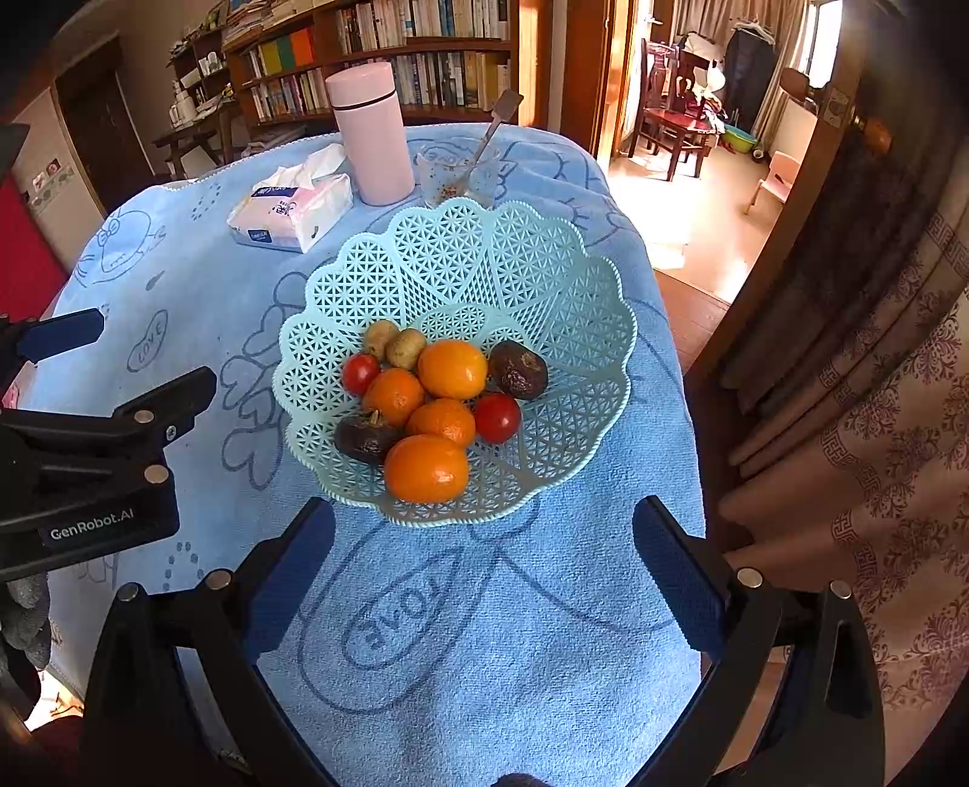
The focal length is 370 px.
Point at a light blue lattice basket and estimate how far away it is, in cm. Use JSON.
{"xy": [459, 269], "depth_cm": 26.6}
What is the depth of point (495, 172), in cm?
30.2
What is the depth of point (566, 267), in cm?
22.9
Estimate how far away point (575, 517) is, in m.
0.191
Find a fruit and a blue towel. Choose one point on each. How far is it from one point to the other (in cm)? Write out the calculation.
Fruit: at (425, 468), depth ≈ 16.7 cm
Blue towel: at (452, 654), depth ≈ 16.3 cm
Gap in the image plane ≈ 10.4 cm
Depth gap = 16.7 - 16.3 = 0.4 cm
Straight-line distance = sqrt(gap in the image plane^2 + depth gap^2) = sqrt(10.4^2 + 0.4^2) = 10.4 cm
